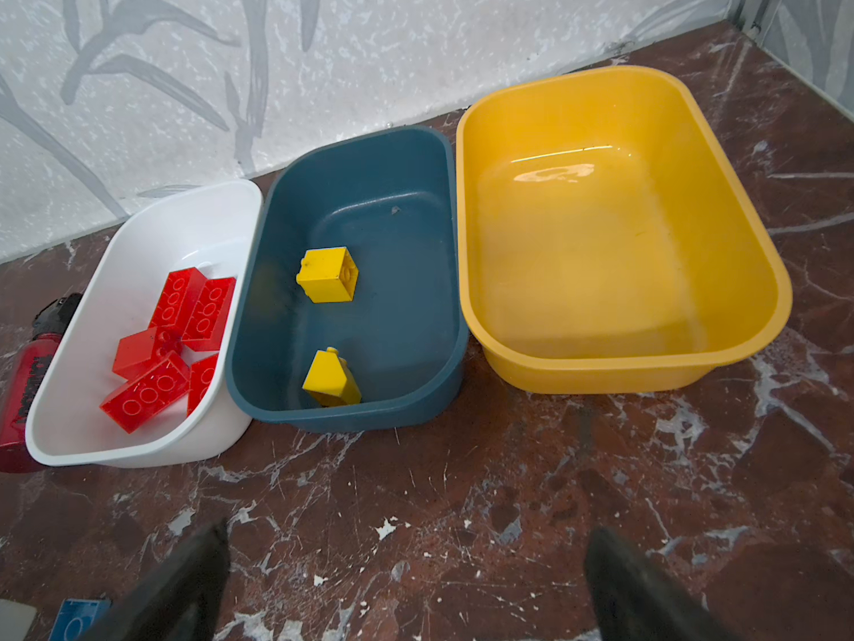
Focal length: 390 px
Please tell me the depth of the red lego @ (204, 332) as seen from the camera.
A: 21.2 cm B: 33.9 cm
B
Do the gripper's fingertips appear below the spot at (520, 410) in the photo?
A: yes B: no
A
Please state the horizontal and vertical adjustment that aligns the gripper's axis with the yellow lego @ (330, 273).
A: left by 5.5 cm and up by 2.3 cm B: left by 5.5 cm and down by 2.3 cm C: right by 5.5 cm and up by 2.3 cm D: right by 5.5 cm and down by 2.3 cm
B
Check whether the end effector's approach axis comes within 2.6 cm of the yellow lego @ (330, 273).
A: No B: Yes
A
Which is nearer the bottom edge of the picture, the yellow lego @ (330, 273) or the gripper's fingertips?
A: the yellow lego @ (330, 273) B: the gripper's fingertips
B
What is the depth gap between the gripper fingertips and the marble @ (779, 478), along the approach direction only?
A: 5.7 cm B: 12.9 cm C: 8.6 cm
C
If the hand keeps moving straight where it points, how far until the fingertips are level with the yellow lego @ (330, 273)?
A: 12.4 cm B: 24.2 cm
B
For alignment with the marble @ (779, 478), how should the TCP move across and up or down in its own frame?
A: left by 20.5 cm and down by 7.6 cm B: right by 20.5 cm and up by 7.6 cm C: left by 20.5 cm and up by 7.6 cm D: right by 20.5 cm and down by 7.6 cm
D
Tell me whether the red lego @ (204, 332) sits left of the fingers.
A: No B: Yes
B
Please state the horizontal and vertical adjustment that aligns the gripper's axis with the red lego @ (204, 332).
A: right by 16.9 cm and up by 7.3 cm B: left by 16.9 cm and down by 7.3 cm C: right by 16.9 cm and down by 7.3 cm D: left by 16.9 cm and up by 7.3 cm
B
